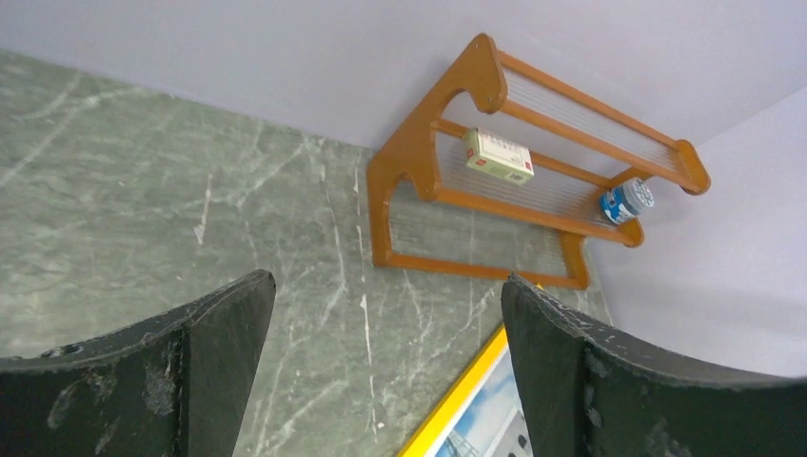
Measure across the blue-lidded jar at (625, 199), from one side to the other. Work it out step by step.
Physical size ≈ 6.3 cm
Edges: (618, 186), (635, 217)
Apparent size = √((635 − 618)² + (217 − 186)²) = 35 px
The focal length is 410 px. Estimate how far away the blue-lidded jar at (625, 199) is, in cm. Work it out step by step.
Distance from the camera = focal length × physical size ÷ apparent size = 410 × 6.3 ÷ 35 = 73.8 cm
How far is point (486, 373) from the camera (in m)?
0.638
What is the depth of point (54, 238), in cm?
43.2
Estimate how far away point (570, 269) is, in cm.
88.6
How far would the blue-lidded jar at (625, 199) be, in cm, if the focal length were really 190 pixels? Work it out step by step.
Distance from the camera = focal length × physical size ÷ apparent size = 190 × 6.3 ÷ 35 = 34.2 cm
